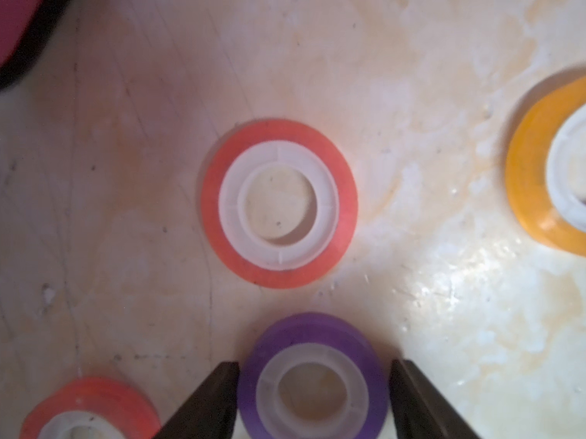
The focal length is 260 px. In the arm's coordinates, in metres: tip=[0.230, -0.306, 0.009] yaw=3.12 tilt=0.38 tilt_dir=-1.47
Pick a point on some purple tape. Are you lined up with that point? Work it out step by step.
Purple tape: pixel (310, 327)
Going straight down, the gripper lands at: (311, 374)
Gap right in the picture ≈ 0.000 m
Gap up in the picture ≈ 0.019 m
Picture right, in the arm's axes = (cos(yaw), sin(yaw)) = (cos(3.12), sin(3.12)) = (-1.000, 0.022)
Picture up, in the arm's axes = (-sin(yaw), cos(yaw)) = (-0.022, -1.000)
Move = gap right × picture right + gap up × picture up = 0.000 × (-1.000, 0.022) + 0.019 × (-0.022, -1.000) = (0.000, -0.019) m
Target = tip + move = (0.230, -0.306) + (0.000, -0.019) = (0.230, -0.325) m
Distance to move = √(0.000² + (-0.019)²) = 0.019 m
Lined up (within 0.02 m)? 0.019 < 0.02, so yes
